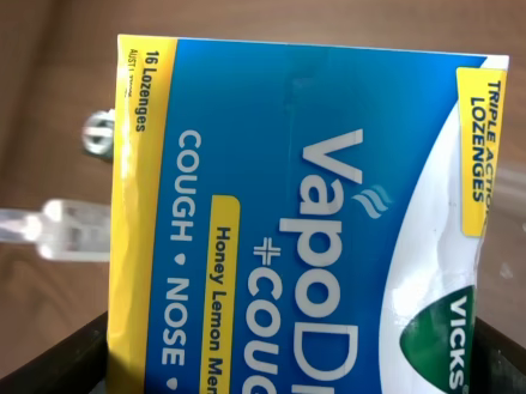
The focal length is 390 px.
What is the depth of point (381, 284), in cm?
6.7
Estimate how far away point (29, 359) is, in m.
0.509
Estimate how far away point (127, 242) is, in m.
0.068
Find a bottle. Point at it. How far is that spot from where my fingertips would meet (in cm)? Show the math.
Where the fingertips would meet: pixel (297, 319), depth ≈ 9.5 cm
Bottle: pixel (68, 230), depth ≈ 38.9 cm
Ahead = object depth − fingertip depth = 38.9 − 9.5 = 29.4 cm
Right of the fingertips ≈ -23.1 cm
Down from the fingertips ≈ 1.9 cm
Total distance = √(ahead² + right² + down²) = √(29.4² + (-23.1)² + 1.9²) = 37.4 cm
